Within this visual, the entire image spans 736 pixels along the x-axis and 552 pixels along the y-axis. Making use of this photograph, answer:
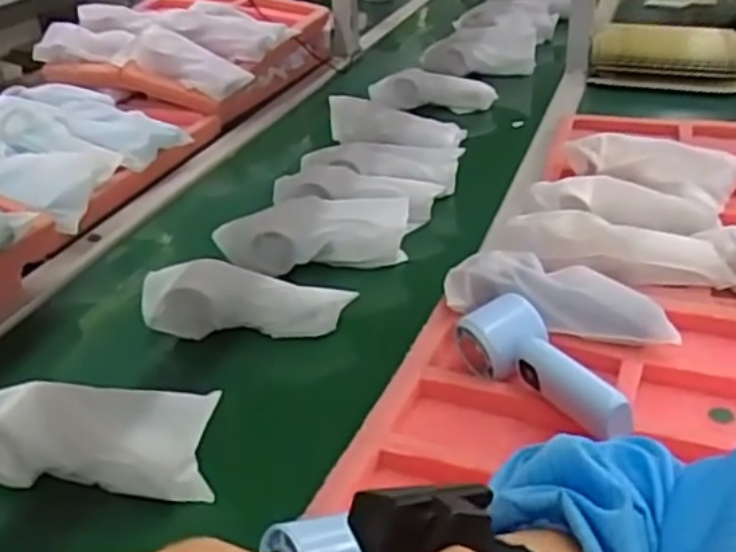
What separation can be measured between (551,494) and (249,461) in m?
0.495

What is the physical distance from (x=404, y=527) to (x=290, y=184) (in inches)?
24.30

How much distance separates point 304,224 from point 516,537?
500mm

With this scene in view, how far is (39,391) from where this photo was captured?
597mm

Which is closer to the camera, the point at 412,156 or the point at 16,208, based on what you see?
the point at 16,208

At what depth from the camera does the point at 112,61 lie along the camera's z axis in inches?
47.11

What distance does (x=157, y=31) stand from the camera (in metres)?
1.201

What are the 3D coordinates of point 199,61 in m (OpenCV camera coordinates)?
(-0.253, -0.320, 1.162)

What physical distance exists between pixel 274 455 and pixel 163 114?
61.6cm

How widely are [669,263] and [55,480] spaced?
54.8 cm

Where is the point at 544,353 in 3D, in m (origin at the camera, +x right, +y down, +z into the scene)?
(0.129, 0.057, 0.601)

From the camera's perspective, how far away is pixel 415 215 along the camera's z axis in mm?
917

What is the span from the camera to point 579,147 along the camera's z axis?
931 millimetres

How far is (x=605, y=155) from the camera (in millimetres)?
898

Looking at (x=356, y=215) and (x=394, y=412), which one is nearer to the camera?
(x=394, y=412)

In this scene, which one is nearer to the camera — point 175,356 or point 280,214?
point 175,356

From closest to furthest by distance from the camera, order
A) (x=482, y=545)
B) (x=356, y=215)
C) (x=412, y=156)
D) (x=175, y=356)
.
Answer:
(x=482, y=545)
(x=175, y=356)
(x=356, y=215)
(x=412, y=156)

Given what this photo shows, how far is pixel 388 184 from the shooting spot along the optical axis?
2.965 feet

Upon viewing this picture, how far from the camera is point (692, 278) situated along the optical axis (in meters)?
0.743

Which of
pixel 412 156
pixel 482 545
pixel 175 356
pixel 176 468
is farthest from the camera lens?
pixel 412 156

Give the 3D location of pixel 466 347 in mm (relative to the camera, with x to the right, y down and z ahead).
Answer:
(77, 56, 644)

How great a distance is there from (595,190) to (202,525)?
0.510 meters

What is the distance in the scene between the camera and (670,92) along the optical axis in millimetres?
1252
